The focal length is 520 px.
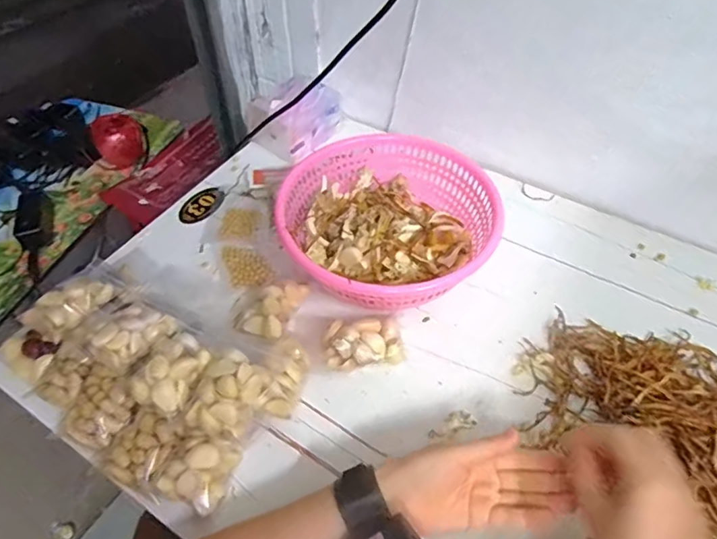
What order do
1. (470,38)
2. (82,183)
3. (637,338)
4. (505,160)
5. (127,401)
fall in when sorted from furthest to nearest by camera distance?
(82,183) → (505,160) → (470,38) → (637,338) → (127,401)

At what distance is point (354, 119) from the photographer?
0.798 m

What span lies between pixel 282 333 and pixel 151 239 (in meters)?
0.260

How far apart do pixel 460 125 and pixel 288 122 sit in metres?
0.247

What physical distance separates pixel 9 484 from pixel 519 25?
5.064ft

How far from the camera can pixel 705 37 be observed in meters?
0.514

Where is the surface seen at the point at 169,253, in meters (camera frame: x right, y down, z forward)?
(-0.243, -0.021, 0.659)

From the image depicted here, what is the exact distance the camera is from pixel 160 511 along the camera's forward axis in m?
0.466

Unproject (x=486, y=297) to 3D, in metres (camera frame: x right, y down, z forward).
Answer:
(0.150, 0.033, 0.606)

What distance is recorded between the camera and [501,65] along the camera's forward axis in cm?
65.8

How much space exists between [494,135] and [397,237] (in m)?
0.242

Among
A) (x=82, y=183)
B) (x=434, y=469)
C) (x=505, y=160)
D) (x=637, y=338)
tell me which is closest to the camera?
(x=434, y=469)

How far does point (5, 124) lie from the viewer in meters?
1.215

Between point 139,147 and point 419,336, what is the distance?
2.974 ft

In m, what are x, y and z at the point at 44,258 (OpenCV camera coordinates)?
(-0.622, -0.023, 1.011)

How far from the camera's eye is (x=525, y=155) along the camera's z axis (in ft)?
2.352

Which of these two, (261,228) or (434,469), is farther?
(261,228)

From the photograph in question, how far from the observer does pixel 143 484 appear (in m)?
0.467

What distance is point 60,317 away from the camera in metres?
0.544

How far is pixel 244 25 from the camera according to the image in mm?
807

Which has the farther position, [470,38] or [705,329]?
[470,38]

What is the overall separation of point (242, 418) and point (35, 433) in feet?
3.810

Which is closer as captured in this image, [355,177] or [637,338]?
[637,338]
